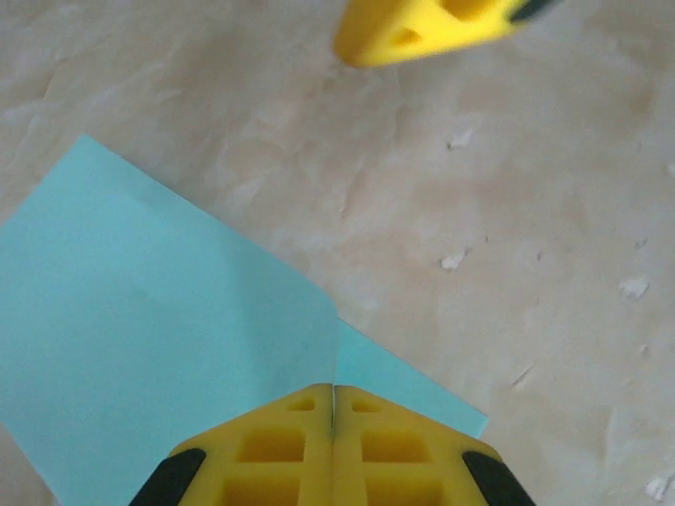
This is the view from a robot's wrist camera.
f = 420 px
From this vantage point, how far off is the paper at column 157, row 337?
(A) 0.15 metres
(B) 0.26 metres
(A) 0.15 metres
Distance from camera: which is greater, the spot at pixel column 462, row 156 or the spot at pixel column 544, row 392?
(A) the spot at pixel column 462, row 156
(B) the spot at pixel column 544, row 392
(A) the spot at pixel column 462, row 156
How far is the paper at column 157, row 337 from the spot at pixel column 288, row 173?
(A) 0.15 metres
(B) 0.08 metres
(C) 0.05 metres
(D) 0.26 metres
(B) 0.08 metres
